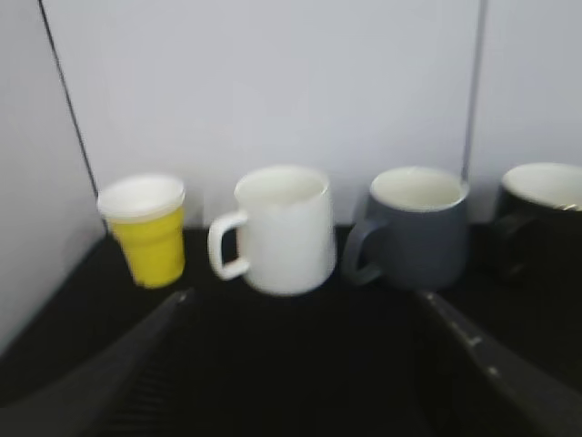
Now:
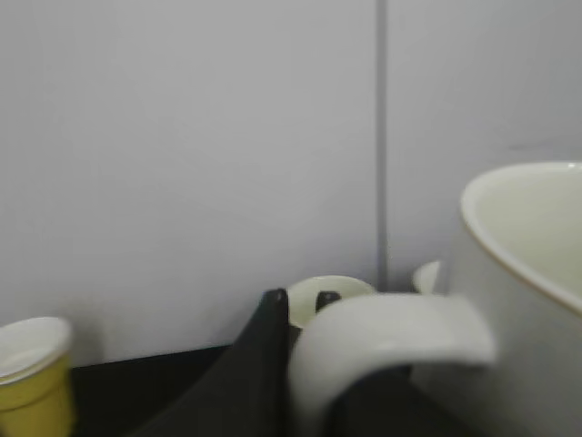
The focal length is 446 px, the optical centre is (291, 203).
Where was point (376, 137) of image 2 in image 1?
out of view
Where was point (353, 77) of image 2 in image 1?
out of view
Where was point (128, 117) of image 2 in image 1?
out of view
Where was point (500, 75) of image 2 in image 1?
out of view
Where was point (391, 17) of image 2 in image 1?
out of view
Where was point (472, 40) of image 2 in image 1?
out of view
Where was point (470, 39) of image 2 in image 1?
out of view
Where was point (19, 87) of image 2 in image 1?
out of view
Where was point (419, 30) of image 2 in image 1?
out of view
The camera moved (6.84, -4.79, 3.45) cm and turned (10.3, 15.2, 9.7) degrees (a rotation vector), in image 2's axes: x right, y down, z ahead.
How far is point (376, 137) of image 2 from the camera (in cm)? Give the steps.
Same point in image 1: out of view, so can't triangulate
Estimated depth ≈ 49.3 cm
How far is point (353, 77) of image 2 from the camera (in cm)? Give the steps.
Same point in image 1: out of view, so can't triangulate
Estimated depth ≈ 47.0 cm
